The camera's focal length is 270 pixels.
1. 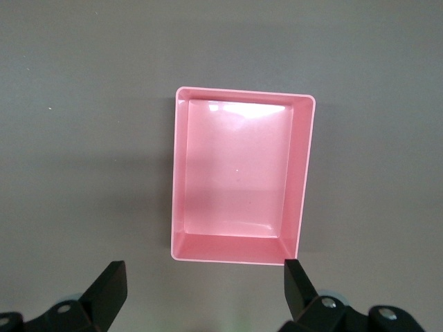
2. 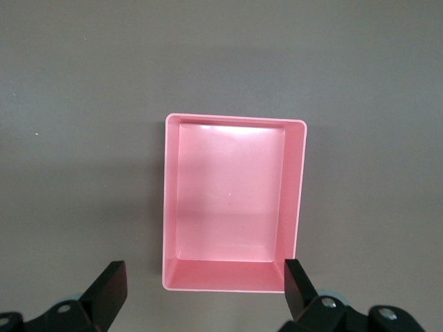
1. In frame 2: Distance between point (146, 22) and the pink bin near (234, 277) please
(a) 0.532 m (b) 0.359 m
a
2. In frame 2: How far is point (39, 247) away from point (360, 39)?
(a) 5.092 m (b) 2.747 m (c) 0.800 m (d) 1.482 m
c
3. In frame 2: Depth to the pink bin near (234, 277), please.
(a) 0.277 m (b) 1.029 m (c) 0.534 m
c
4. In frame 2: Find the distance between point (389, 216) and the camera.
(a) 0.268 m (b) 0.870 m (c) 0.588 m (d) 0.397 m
c
